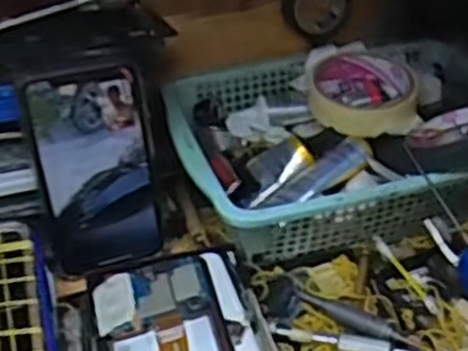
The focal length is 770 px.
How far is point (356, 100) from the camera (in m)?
0.611
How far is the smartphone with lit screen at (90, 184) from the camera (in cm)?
50.5
